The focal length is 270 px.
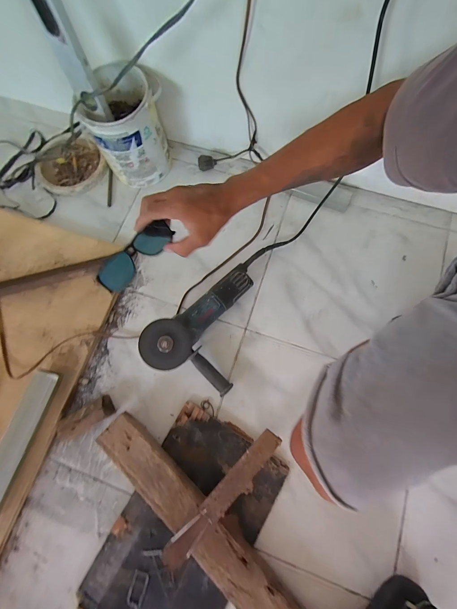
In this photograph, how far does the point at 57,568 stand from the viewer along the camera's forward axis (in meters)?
0.52

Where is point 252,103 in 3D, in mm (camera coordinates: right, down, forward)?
(53, -439, 592)

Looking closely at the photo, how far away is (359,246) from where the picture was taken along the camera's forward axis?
26.78 inches

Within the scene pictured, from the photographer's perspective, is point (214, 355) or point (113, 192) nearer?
point (214, 355)

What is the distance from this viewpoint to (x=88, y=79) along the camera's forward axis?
531 mm

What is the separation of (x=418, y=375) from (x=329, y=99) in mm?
541

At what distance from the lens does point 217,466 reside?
1.802 ft

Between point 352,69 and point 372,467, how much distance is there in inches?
24.63

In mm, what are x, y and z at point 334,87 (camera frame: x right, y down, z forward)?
(201, -411, 514)

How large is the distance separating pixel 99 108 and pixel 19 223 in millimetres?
376

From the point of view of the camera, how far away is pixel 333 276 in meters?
0.66

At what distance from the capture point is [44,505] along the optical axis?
55.4 cm

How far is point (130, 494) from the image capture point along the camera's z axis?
0.55m

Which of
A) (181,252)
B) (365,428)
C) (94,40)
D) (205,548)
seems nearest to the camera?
(365,428)

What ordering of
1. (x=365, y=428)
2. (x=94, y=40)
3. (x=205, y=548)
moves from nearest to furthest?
(x=365, y=428), (x=205, y=548), (x=94, y=40)

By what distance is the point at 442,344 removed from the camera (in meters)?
0.31

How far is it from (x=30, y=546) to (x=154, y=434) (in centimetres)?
31.1

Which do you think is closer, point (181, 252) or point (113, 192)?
point (181, 252)

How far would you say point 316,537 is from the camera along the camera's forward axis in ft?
1.70

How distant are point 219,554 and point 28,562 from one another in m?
0.38

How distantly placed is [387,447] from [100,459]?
0.56 meters

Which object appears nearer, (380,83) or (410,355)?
(410,355)

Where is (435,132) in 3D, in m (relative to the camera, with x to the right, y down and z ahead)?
(0.194, -0.162, 0.254)
